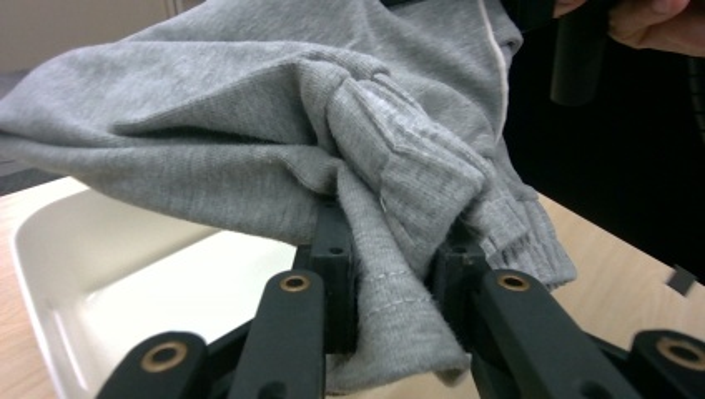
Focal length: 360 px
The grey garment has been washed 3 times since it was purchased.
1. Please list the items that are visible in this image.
Grey garment, white tub, black gripper, table, part of a hand
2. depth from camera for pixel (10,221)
The depth is 35.5 cm.
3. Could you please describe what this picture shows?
A black robotic gripper holds a grey fabric garment above a light wooden table, beside a white tub, with part of a person's hand visible at the upper right.
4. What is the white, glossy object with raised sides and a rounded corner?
A plastic tub
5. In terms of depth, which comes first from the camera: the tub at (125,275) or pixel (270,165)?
Pixel (270,165) sits closer.
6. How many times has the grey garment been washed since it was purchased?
3 times
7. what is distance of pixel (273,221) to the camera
Approximately 11.2 cm.
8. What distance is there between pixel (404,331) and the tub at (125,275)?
My estimate is 33.2 cm.
